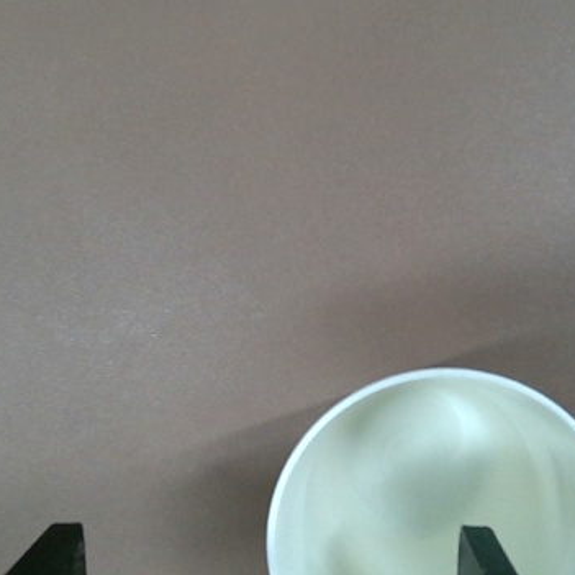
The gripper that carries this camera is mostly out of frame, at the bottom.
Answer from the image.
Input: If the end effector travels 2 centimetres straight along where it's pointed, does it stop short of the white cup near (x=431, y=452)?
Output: yep
